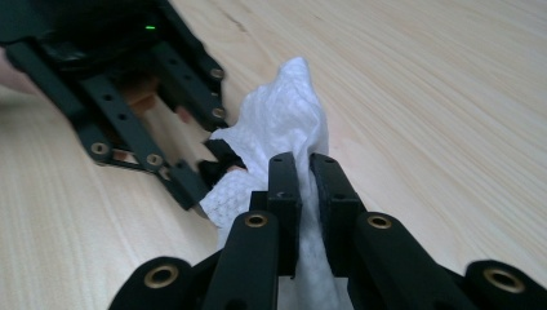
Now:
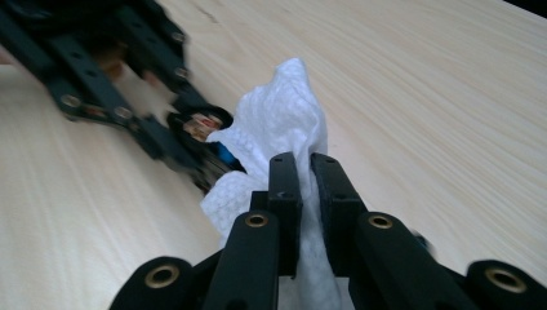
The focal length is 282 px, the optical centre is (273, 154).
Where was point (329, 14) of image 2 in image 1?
[364, 21]
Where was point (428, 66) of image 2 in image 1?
[475, 80]
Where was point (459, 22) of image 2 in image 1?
[510, 28]
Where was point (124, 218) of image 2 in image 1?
[151, 248]
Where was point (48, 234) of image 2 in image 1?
[77, 262]
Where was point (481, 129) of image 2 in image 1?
[539, 155]
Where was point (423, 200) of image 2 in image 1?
[472, 239]
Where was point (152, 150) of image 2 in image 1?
moved
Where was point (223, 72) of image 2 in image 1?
[252, 87]
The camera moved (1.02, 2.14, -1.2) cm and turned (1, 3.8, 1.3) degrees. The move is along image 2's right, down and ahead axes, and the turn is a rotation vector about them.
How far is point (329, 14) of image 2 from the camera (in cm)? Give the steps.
In image 1: (364, 21)
Lens distortion: small
Corrected for the turn = (364, 21) rotated by (-1, -3.8, -1.3) degrees = (340, 28)
Shift in y = 28 - 14 = 14 px
Pixels from centre = 28 - 154 = -126 px
Depth = (focal length * move down - pixels from centre * move ahead) / shift = (282 * 2.14 - (-126) * (-1.2)) / 14 = (603.48 - 151.2) / 14 = 452.28 / 14 = 32.3 cm
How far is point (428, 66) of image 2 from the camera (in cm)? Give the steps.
In image 1: (475, 80)
Lens distortion: small
Corrected for the turn = (475, 80) rotated by (-1, -3.8, -1.3) degrees = (446, 84)
Shift in x = 446 - 428 = 18 px
Pixels from centre = 446 - 273 = 173 px
Depth = (focal length * move right - pixels from centre * move ahead) / shift = (282 * 1.02 - 173 * (-1.2)) / 18 = (287.64 - (-207.6)) / 18 = 495.24 / 18 = 27.5 cm
